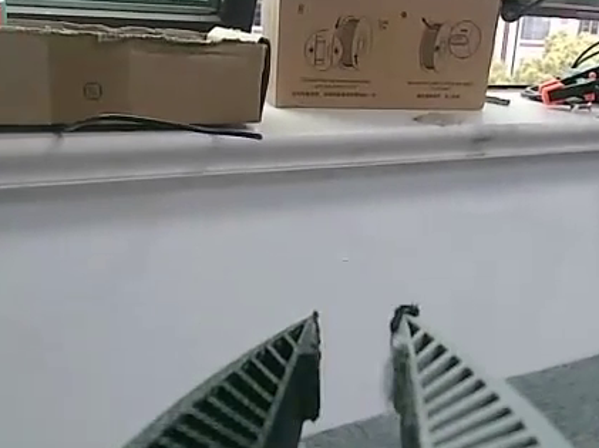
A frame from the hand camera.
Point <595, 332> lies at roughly 66.3 centimeters from the camera.
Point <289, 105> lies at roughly 49.0 centimeters from the camera.
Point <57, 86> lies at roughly 34.9 centimeters from the camera.
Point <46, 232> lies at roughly 40.0 centimeters from the camera.
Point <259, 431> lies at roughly 9.7 centimeters from the camera.
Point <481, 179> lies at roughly 53.0 centimeters from the camera.
